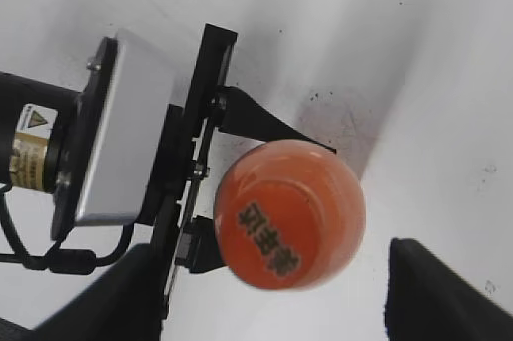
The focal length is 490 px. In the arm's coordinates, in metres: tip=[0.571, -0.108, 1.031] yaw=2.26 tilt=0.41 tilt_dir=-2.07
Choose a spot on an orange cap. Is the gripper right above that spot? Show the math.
Orange cap: pixel (289, 210)
Where the gripper would land: (284, 264)
Gap right in the picture ≈ 0.002 m
Gap up in the picture ≈ 0.015 m
Picture right, in the arm's axes = (cos(yaw), sin(yaw)) = (cos(2.26), sin(2.26)) = (-0.636, 0.772)
Picture up, in the arm's axes = (-sin(yaw), cos(yaw)) = (-0.772, -0.636)
Move = gap right × picture right + gap up × picture up = 0.002 × (-0.636, 0.772) + 0.015 × (-0.772, -0.636) = (-0.013, -0.008) m
Goal = tip + move = (0.571, -0.108) + (-0.013, -0.008) = (0.558, -0.116) m
Distance to move = √((-0.013)² + (-0.008)²) = 0.015 m
Lined up (within 0.02 m)? 0.015 < 0.02, so yes
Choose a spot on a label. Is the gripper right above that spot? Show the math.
Label: pixel (34, 127)
Where the gripper would land: (284, 264)
Gap right in the picture ≈ -0.135 m
Gap up in the picture ≈ 0.045 m
Picture right, in the arm's axes = (cos(yaw), sin(yaw)) = (cos(2.26), sin(2.26)) = (-0.636, 0.772)
Picture up, in the arm's axes = (-sin(yaw), cos(yaw)) = (-0.772, -0.636)
Move = gap right × picture right + gap up × picture up = -0.135 × (-0.636, 0.772) + 0.045 × (-0.772, -0.636) = (0.051, -0.133) m
Goal = tip + move = (0.571, -0.108) + (0.051, -0.133) = (0.622, -0.241) m
Distance to move = √(0.051² + (-0.133)²) = 0.142 m
Lined up (within 0.02 m)? 0.142 ≥ 0.02, so no
